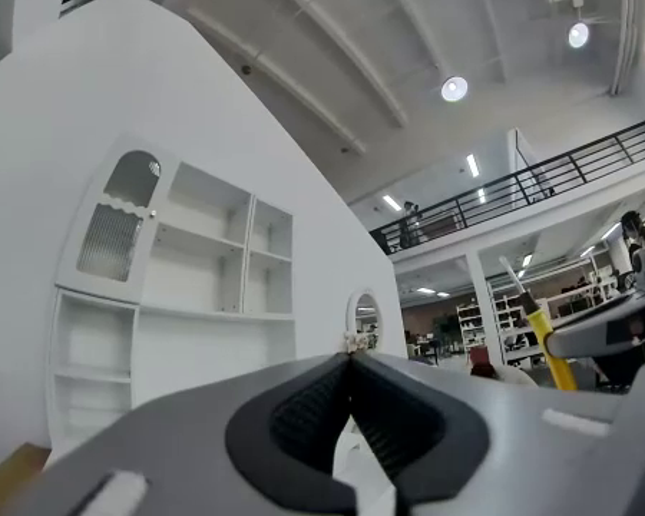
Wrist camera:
Prompt: So how far away from us is the spot at (475, 182) in this picture in feet? No need to be exact. Just the number.
Response: 16

Prompt: The spot at (268, 169) — depth in feet? No need to be exact. Just the number.
Response: 5

Prompt: Work out which of the spot at (326, 92) and the spot at (480, 354) is closer to the camera.
Response: spot at (480, 354)

Prompt: how much behind the spot at (450, 98) is the spot at (435, 171)
Measure in feet. No need to be exact. Just the number.
Response: 7

Prompt: How far from the camera would you say the spot at (337, 63) is in feet? No need to be exact. Just the number.
Response: 12

